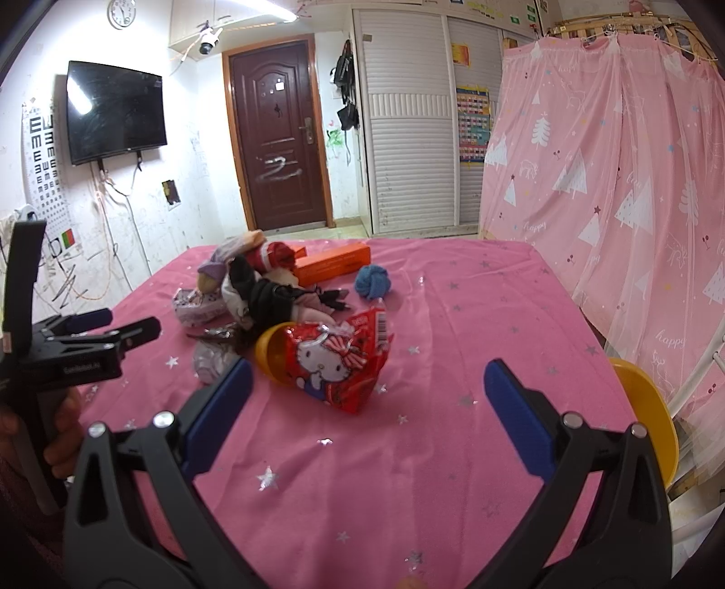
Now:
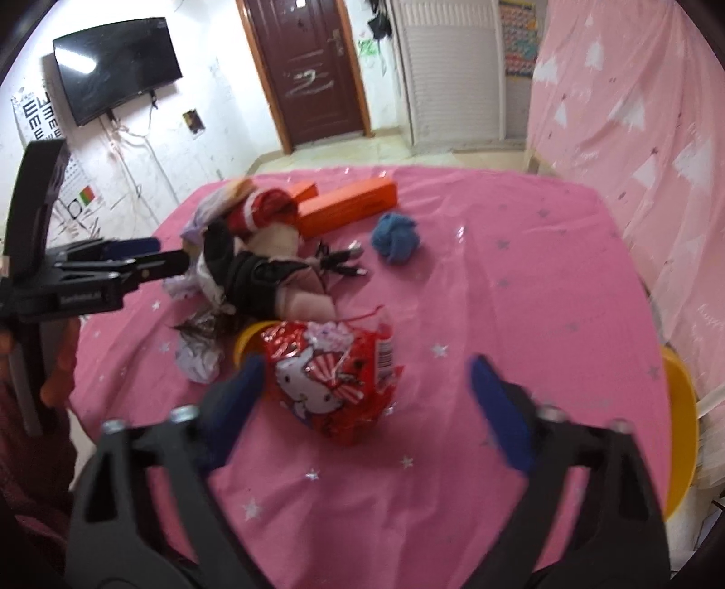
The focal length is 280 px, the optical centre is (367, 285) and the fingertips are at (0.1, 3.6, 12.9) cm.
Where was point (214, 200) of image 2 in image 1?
[233, 244]
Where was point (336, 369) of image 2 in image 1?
[345, 345]
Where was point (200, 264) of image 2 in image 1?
[225, 286]
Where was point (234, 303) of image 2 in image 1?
[254, 316]
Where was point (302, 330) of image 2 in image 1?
[315, 327]
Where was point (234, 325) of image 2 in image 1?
[250, 336]
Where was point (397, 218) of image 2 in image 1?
[374, 267]
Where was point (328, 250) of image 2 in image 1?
[321, 290]
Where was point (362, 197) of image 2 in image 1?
[344, 256]
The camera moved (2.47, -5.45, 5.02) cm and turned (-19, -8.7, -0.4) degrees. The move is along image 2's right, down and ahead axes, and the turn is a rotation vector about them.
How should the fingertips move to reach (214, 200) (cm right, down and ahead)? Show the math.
Match in image 1: (233, 244)
Lens distortion: too large to triangulate
Depth ≈ 18.0 cm
Right of the camera ≈ -11.5 cm
Down from the camera ≈ -6.4 cm
From the fingertips = (right, down, depth) - fingertips = (-11.5, -6.4, 18.0) - (0.1, 3.6, 12.9) = (-11.6, -10.0, 5.1) cm
Between the fingers? no
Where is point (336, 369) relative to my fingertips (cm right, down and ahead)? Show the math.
Match in image 1: (345, 345)
Lens distortion: small
With the camera's turn undone = (345, 345) rotated by (19, 8.7, 0.4) degrees = (388, 251)
Disparity in y = 251 - 369 = -118 px
Pixels from centre = 251 - 285 = -34 px
Depth = (focal length * move down - pixels from centre * move ahead) / disparity = (280 * (-5.45) - (-34) * 5.02) / (-118) = (-1526 - (-170.68)) / (-118) = -1355.32 / (-118) = 11.5 cm
Right of the camera ≈ -1.3 cm
Down from the camera ≈ 3.6 cm
From the fingertips = (right, down, depth) - fingertips = (-1.3, 3.6, 11.5) - (0.1, 3.6, 12.9) = (-1.4, 0.0, -1.4) cm
Between the fingers? yes
